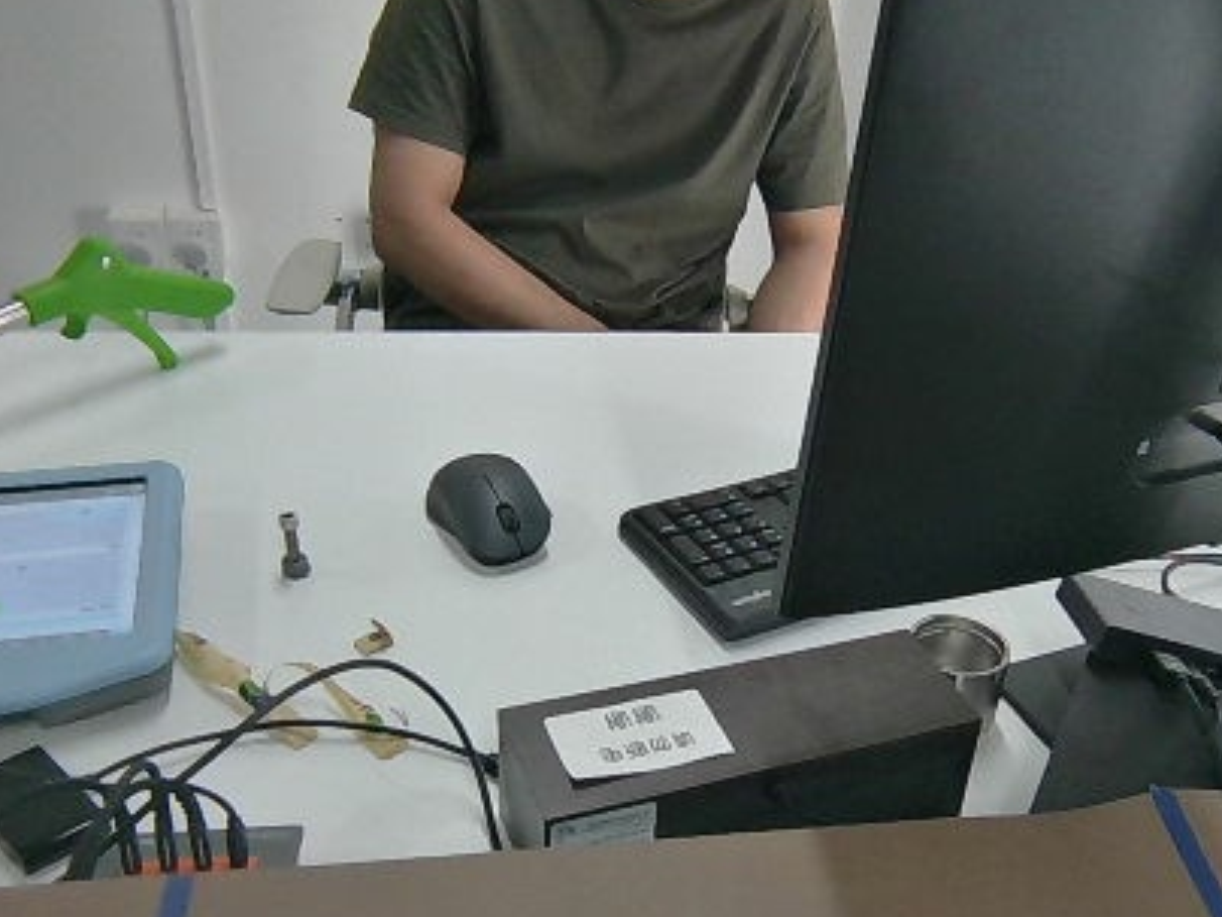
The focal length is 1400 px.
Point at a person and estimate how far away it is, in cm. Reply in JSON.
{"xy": [618, 89], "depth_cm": 141.3}
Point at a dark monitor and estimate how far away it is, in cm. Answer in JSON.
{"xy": [1205, 231], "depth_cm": 58.8}
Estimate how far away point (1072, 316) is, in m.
0.59
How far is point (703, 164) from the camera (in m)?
1.46
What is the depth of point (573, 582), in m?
0.88
